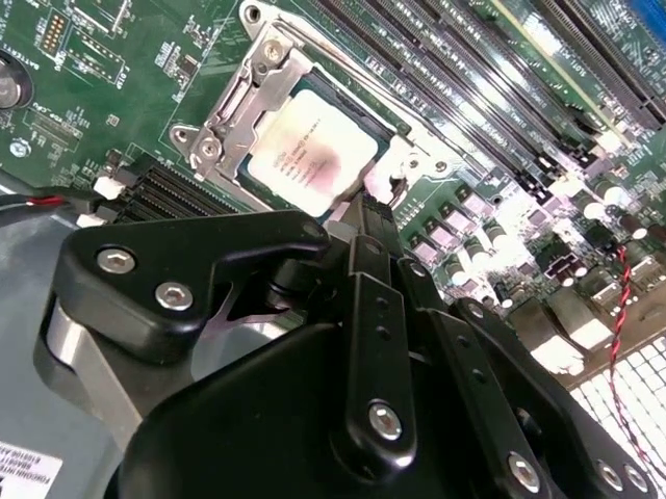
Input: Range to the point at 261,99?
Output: It's 15.4 centimetres away.
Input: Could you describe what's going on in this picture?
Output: A mechanical gripper with several screwed-together links reaches over a circuit board, close to a square metal-topped chip in its socket. Long parallel slots and many small components fill the board around it. A twisted wire hangs at the right, and a grey surface with a printed label is at the lower left.
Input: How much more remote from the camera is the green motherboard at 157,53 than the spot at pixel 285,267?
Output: It's 4.4 centimetres farther away.
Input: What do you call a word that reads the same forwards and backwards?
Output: It's called a palindrome.
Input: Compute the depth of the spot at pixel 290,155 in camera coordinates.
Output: About 16.5 centimetres.
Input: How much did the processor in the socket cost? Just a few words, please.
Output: Can't tell from a photo.
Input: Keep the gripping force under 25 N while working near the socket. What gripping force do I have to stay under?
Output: You have to stay under 25 N.
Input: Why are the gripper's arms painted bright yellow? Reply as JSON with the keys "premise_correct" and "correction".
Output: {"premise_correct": false, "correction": "The gripper's arms are black, not bright yellow."}
